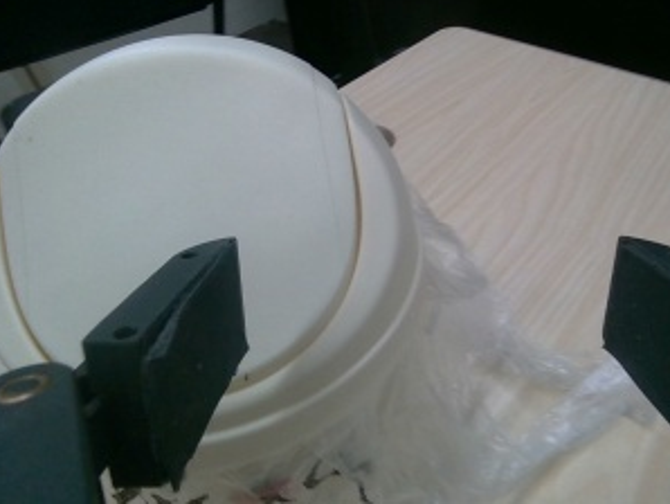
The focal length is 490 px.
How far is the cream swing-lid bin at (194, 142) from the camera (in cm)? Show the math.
Real span: about 12.3 cm
Edge pixels: (6, 136), (402, 341)
Span in pixels = sqrt((402 - 6)^2 + (341 - 136)^2) = 446 px
Depth = focal length * real span / span in pixels = 490 * 12.3 / 446 = 13.5 cm
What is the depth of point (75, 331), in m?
0.123
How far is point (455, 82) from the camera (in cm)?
49.9
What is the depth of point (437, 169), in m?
0.401
